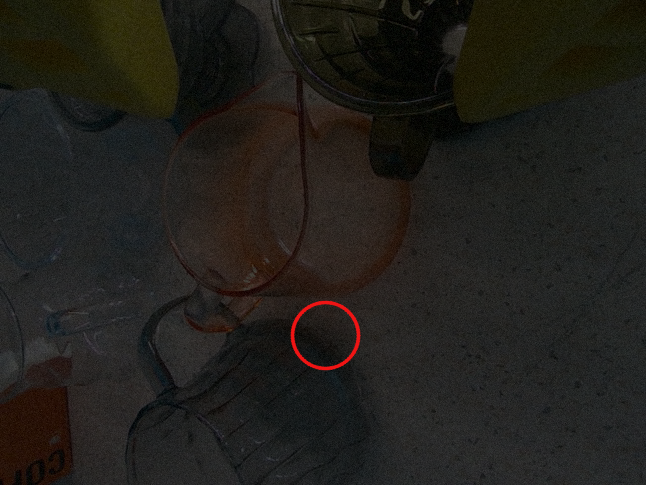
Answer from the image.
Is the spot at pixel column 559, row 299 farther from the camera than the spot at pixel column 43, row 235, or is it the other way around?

Ranking the spot at pixel column 559, row 299 and the spot at pixel column 43, row 235 by depth, the farther comes out as the spot at pixel column 43, row 235.

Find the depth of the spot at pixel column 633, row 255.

From the look of it, the spot at pixel column 633, row 255 is 16.3 cm from the camera.

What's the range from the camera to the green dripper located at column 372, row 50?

In this image, the depth of the green dripper located at column 372, row 50 is roughly 16.2 cm.

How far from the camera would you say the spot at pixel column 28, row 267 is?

The distance between the lens and the spot at pixel column 28, row 267 is 23.9 cm.

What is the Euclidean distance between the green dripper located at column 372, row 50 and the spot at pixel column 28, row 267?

A straight line from the green dripper located at column 372, row 50 to the spot at pixel column 28, row 267 would be 23.6 cm long.

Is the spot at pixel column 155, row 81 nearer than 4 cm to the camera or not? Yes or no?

No.

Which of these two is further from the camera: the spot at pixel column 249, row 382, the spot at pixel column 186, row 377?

As for the spot at pixel column 249, row 382 and the spot at pixel column 186, row 377, the farther away is the spot at pixel column 186, row 377.

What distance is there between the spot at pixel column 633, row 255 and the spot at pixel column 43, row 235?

The straight-line distance between the spot at pixel column 633, row 255 and the spot at pixel column 43, row 235 is 32.7 cm.

